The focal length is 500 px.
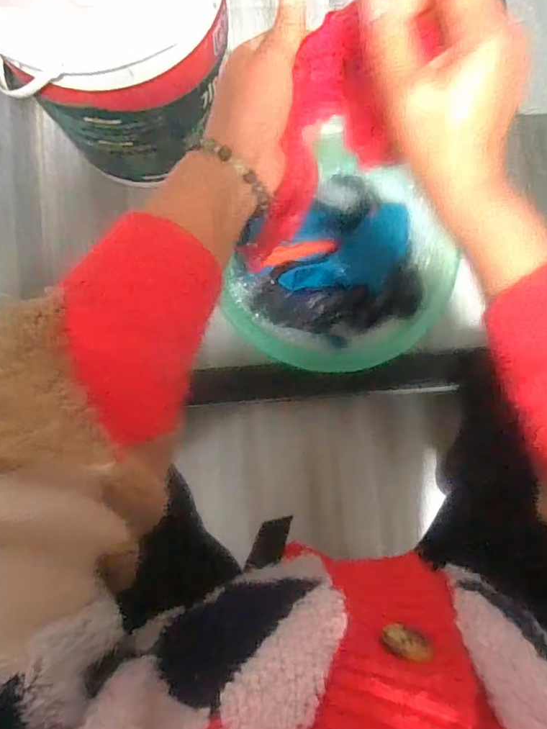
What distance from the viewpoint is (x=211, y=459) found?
0.782 metres

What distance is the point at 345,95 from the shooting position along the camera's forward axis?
0.319 m

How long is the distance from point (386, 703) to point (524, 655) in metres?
0.063

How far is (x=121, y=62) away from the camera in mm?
521

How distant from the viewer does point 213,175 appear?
11.60 inches

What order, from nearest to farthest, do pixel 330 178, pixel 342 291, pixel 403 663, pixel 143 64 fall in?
pixel 403 663
pixel 143 64
pixel 342 291
pixel 330 178

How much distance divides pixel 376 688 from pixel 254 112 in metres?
0.305

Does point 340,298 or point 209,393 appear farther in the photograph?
point 209,393

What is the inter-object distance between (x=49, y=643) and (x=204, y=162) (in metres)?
0.250

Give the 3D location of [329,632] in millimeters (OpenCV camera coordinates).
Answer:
(25, 119, 214)

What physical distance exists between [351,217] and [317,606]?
571 millimetres

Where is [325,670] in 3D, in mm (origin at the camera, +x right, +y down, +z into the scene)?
(21, 126, 199)

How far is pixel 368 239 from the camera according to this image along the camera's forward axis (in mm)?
696

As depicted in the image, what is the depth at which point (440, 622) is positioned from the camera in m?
0.239

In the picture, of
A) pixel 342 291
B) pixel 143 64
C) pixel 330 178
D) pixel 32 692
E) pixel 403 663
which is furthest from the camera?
pixel 330 178

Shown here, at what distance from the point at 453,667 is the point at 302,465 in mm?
577

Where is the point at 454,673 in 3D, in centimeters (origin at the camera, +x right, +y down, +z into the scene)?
(7.8, 13.3, 20.8)

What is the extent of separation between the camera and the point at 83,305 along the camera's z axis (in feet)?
0.797

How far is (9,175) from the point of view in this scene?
74.2 centimetres

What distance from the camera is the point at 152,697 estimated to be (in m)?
0.213

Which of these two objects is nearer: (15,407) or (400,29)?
(15,407)

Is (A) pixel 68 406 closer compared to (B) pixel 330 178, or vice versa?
(A) pixel 68 406

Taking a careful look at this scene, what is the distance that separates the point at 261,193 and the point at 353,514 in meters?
0.605
